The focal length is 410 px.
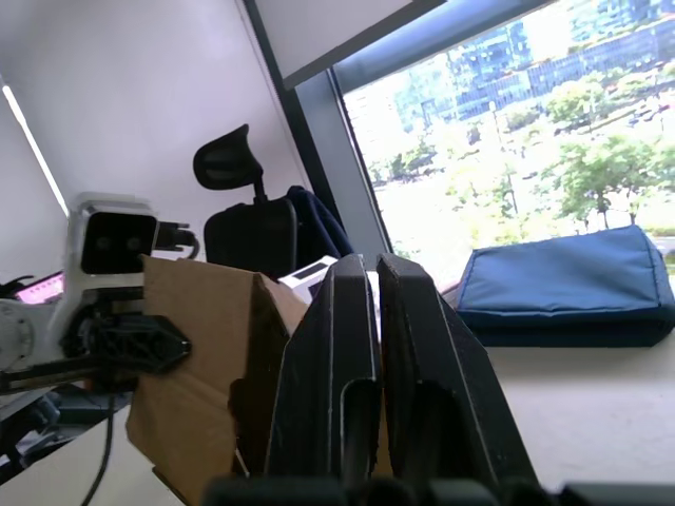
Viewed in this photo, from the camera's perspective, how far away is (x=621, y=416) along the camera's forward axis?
332 millimetres

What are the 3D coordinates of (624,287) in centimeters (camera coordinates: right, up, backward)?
(28.2, -3.6, -40.9)

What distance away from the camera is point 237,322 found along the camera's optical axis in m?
0.163

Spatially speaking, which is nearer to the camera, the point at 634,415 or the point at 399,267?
the point at 399,267

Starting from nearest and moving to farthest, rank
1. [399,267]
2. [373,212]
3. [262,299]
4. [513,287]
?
[399,267]
[262,299]
[513,287]
[373,212]

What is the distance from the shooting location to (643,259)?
431mm

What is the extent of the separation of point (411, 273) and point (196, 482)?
15.2 centimetres

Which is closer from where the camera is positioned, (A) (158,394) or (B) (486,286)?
(A) (158,394)

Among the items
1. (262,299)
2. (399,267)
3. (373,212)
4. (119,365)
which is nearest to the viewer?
(399,267)

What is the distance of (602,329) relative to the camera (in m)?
0.418

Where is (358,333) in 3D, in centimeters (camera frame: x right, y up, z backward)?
(0.3, -1.3, -6.7)

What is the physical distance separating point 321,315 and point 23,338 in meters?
0.292

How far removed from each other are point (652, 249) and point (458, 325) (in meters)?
0.480

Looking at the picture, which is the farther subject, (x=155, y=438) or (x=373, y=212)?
(x=373, y=212)

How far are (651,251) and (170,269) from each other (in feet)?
1.542

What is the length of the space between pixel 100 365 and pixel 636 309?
1.422 feet

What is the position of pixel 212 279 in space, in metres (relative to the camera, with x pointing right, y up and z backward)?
(-0.054, -0.013, -0.179)

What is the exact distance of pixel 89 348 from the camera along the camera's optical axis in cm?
23.0

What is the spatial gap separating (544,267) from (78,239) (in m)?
0.475

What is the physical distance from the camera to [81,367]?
0.721 ft

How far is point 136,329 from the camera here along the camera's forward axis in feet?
0.679

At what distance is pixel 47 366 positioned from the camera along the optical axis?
0.212 meters

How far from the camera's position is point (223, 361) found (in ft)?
0.558
